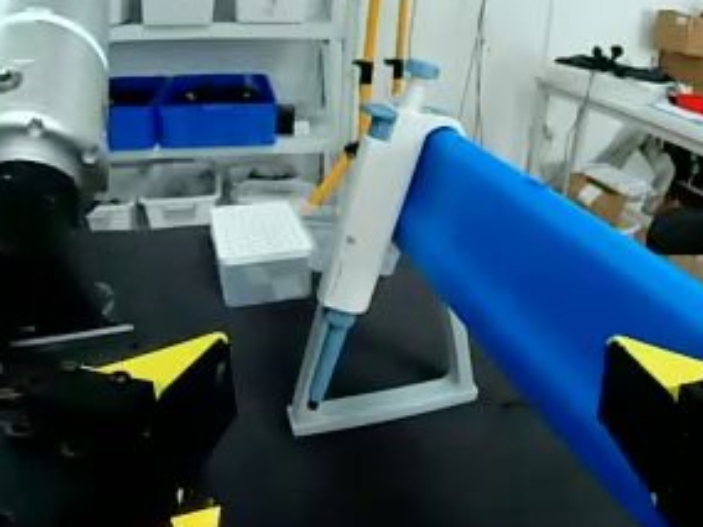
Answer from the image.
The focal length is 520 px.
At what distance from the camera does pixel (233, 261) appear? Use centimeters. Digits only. 55.1
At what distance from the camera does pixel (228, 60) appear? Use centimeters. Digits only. 213.1
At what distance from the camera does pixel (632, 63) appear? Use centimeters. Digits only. 271.0
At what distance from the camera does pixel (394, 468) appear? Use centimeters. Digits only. 39.2
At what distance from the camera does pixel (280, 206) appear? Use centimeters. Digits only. 65.6
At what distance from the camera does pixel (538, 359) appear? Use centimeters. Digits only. 17.7
